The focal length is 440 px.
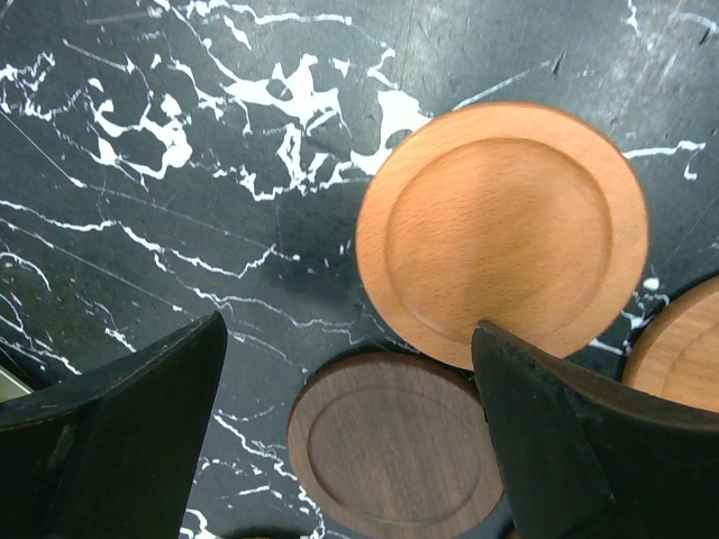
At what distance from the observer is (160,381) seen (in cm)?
10.0

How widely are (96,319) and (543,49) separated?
0.201 metres

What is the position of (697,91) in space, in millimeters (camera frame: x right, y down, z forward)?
(97, -51, 122)

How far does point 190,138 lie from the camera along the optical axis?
158mm

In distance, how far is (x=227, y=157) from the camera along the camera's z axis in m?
0.157

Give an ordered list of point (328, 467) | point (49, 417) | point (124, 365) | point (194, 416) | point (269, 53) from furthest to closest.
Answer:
point (328, 467) → point (269, 53) → point (194, 416) → point (124, 365) → point (49, 417)

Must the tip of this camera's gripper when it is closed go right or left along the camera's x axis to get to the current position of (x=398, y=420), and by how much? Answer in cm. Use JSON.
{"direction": "right", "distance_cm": 2.0}

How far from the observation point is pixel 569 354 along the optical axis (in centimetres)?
14.7

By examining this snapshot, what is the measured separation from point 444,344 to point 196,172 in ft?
0.359

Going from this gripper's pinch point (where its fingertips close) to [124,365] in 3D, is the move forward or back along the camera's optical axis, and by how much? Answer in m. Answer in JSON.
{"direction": "back", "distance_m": 0.051}

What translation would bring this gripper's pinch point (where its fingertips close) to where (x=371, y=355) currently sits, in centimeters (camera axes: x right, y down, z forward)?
(0.9, 1.2, 1.7)

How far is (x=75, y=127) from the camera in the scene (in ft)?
0.545

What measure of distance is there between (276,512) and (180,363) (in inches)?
5.21

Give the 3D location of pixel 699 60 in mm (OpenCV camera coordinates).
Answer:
(96, -58, 120)

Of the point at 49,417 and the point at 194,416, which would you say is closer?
the point at 49,417

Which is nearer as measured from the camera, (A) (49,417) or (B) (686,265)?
(A) (49,417)

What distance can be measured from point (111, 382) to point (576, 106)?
142mm

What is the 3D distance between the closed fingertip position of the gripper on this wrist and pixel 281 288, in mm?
34

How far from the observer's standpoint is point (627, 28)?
121 mm

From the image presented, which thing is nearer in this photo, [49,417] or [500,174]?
[49,417]

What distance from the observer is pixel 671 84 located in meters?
0.123

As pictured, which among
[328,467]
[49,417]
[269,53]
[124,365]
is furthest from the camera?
[328,467]

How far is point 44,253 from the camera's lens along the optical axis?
18.8 centimetres

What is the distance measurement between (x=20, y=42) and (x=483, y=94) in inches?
6.56

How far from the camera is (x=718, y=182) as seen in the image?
0.128 metres

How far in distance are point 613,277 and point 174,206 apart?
0.509 feet

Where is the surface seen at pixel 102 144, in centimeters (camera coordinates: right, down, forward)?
(-9.4, -4.9, 16.6)
